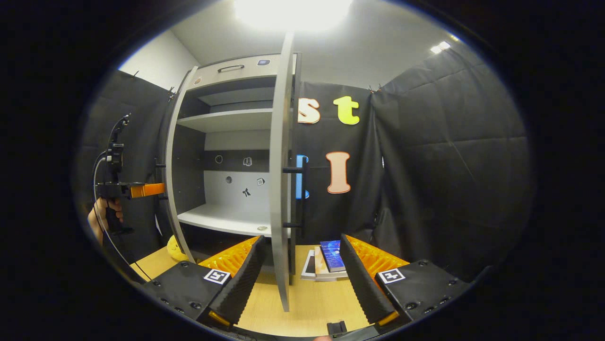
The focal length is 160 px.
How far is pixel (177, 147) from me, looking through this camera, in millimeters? The depth is 473 mm.
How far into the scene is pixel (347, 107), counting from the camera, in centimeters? Roughly 104.4 cm.
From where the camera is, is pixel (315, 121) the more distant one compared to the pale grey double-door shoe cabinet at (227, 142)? yes
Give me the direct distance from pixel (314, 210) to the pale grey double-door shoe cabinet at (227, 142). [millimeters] Just about 766 mm.
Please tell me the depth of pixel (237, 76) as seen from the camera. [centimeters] Pixel (237, 76) sits about 41.4 cm away.
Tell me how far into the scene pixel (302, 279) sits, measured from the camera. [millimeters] The depth is 563 mm.
